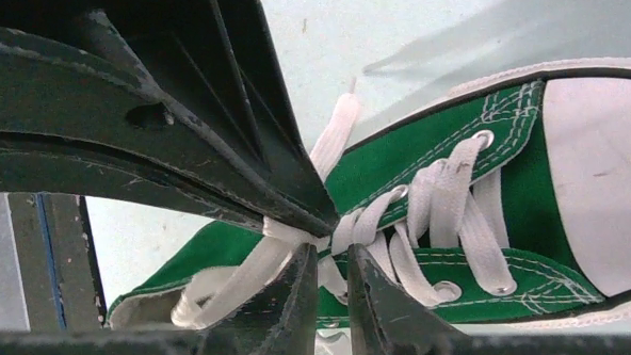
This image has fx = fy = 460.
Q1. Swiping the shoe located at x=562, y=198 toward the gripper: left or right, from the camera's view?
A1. left

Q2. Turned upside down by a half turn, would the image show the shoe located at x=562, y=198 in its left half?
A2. yes

